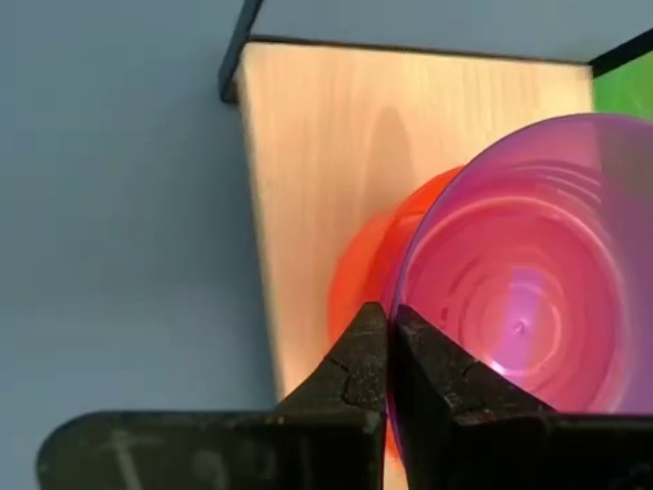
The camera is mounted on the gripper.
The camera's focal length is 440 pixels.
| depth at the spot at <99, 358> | 7.4 inches |
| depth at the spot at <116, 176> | 7.6 inches |
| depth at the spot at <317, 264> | 7.2 inches |
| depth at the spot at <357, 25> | 9.3 inches |
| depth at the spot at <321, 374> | 2.7 inches |
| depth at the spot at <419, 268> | 5.2 inches |
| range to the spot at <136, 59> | 7.7 inches |
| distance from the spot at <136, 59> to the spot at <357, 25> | 4.5 inches |
